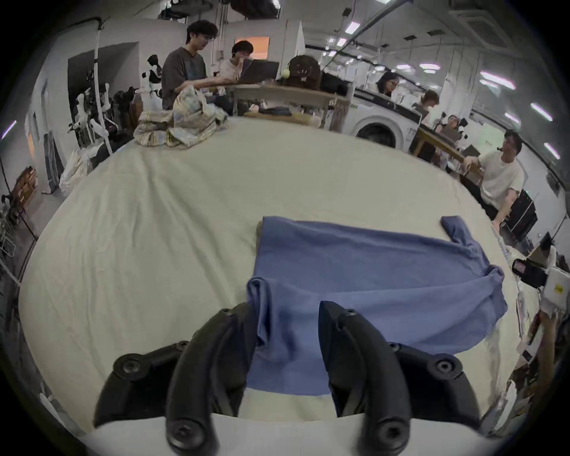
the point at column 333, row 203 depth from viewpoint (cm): 30.8
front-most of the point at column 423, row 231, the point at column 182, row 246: point at column 182, row 246
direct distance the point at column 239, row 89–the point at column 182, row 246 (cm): 131.0
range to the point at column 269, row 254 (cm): 21.7
